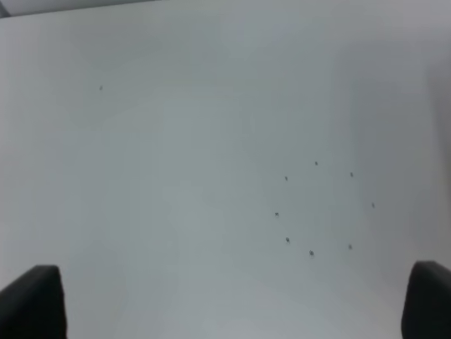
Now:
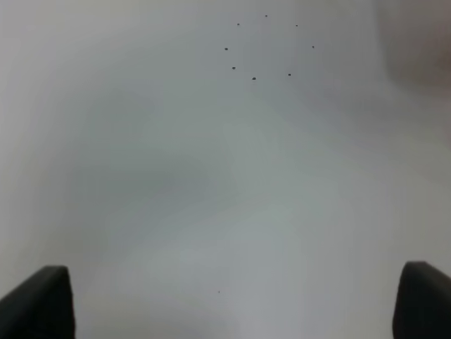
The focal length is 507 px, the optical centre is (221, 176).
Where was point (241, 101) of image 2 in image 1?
[294, 287]
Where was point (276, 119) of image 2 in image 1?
[336, 309]
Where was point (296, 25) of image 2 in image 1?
[341, 171]
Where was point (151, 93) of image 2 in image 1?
[197, 284]
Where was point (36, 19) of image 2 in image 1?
[61, 192]
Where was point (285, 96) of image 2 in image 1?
[342, 276]
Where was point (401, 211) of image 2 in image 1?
out of view
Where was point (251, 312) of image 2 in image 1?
out of view
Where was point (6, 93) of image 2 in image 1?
hidden
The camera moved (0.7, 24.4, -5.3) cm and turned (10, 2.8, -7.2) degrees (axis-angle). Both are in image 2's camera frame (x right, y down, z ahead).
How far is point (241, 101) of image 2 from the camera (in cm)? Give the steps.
In image 1: (294, 287)
Lens distortion: small
Without the rotation = (294, 287) rotated by (-10, -2.8, 7.2) degrees = (251, 391)
Disparity in y = 391 - 101 = 290 px
Pixels from centre = 391 - 176 = 215 px
Depth = (focal length · move down - pixels from centre · move ahead) / disparity = (507 · 24.4 - 215 · (-5.3)) / 290 = (12370.8 - (-1139.5)) / 290 = 13510.3 / 290 = 46.6 cm
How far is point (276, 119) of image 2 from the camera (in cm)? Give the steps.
In image 1: (336, 309)
Lens distortion: small
Without the rotation = (336, 309) rotated by (-10, -2.8, 7.2) degrees = (293, 420)
Disparity in y = 420 - 119 = 301 px
Pixels from centre = 420 - 176 = 244 px
Depth = (focal length · move down - pixels from centre · move ahead) / disparity = (507 · 24.4 - 244 · (-5.3)) / 301 = (12370.8 - (-1293.2)) / 301 = 13664 / 301 = 45.4 cm
